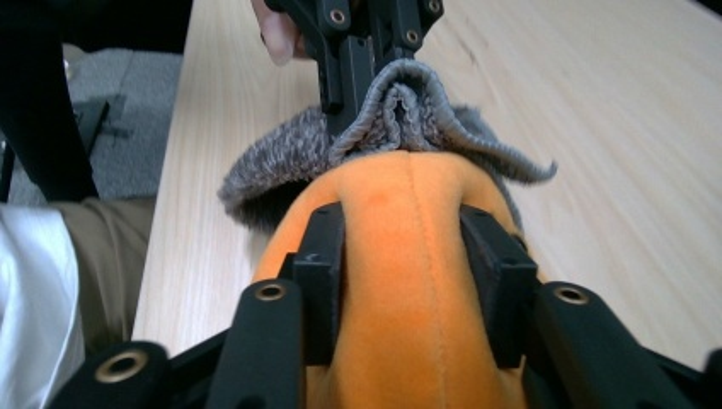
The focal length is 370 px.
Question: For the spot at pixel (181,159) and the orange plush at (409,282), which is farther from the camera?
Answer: It's the spot at pixel (181,159).

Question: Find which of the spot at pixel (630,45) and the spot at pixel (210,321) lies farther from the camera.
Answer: That would be the spot at pixel (630,45).

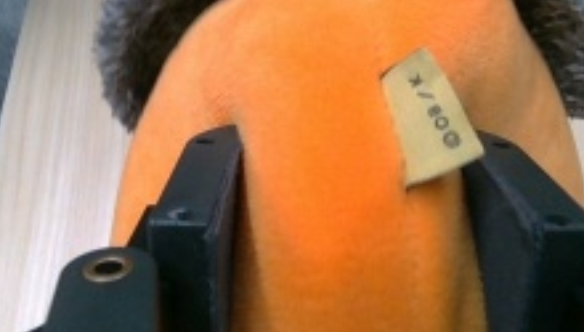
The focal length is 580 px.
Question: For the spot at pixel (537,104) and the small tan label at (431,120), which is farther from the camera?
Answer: It's the spot at pixel (537,104).

